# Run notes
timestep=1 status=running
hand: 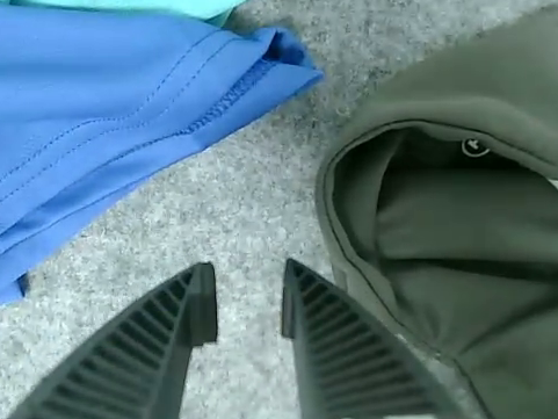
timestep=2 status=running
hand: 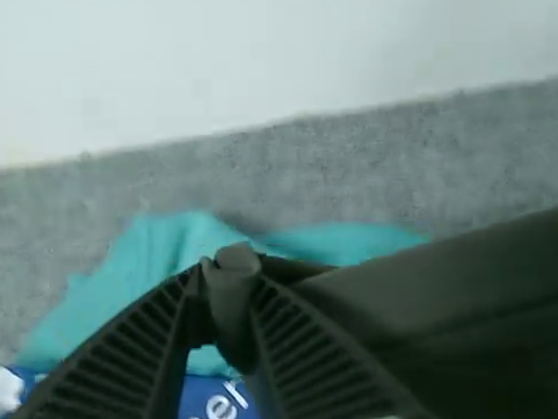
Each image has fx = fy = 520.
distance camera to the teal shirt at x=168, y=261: 290 mm
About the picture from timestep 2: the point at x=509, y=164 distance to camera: 324 mm
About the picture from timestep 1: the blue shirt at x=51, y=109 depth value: 157 mm
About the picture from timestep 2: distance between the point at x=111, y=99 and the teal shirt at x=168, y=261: 154 mm
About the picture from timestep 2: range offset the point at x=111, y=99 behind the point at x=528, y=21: 56 mm
